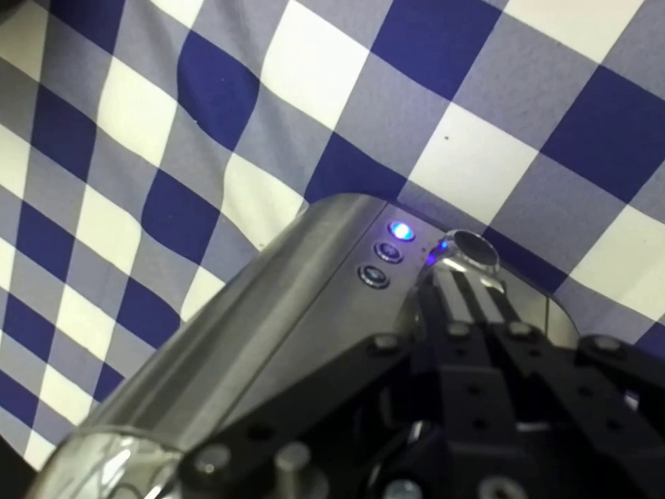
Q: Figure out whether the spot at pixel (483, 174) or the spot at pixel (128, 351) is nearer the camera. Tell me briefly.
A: the spot at pixel (483, 174)
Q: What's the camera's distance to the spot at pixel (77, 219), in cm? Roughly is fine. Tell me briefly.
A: That's 34 centimetres.
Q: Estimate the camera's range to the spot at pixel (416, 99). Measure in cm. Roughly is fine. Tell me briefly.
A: Looks like 24 centimetres.
